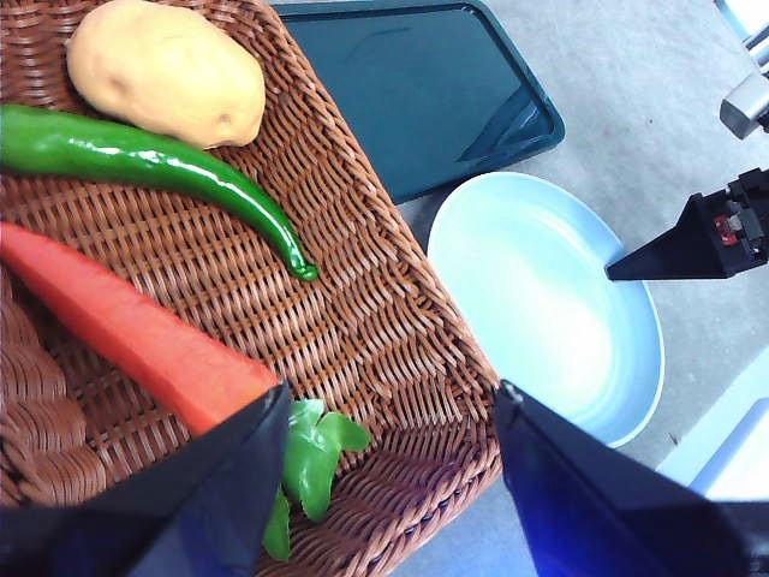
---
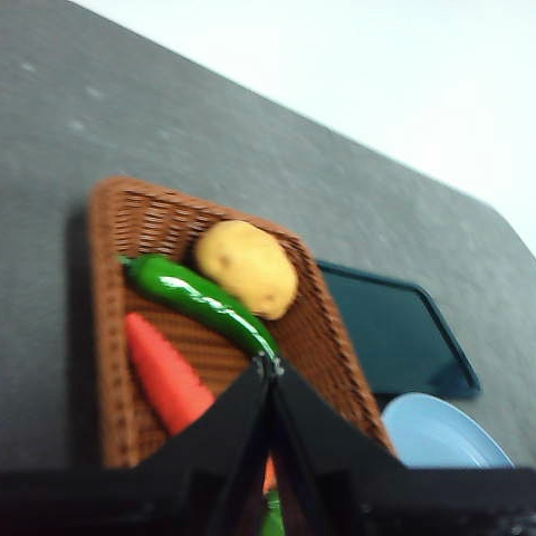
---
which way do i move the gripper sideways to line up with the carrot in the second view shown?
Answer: left
